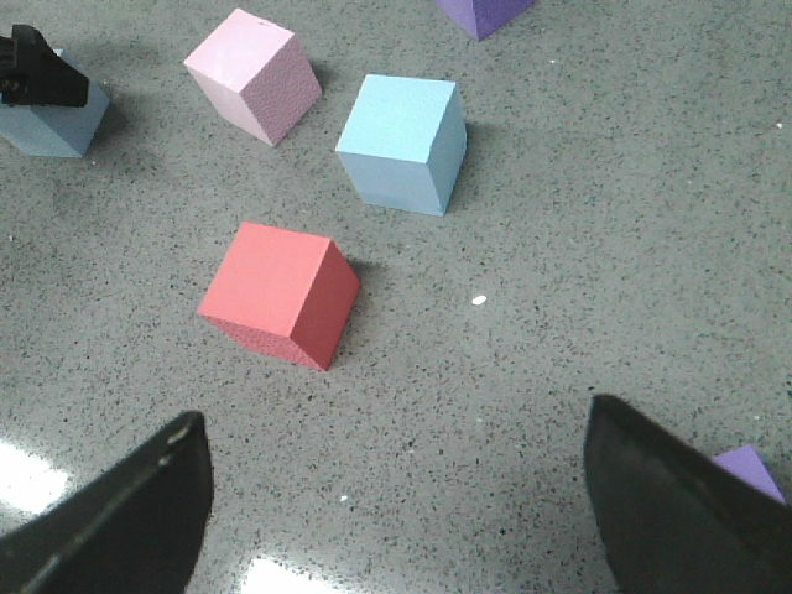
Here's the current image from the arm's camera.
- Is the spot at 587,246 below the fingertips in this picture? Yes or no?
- No.
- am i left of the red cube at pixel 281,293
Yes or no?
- no
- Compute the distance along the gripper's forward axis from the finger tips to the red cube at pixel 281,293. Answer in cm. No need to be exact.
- 21 centimetres more.
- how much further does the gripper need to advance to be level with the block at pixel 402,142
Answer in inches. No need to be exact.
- Estimated 10 inches.
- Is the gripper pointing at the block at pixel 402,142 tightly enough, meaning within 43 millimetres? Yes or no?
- yes
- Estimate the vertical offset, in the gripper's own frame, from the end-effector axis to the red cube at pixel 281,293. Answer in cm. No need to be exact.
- It's 5 centimetres down.
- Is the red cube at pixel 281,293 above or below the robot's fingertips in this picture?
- In the picture, the red cube at pixel 281,293 is above the robot's fingertips.
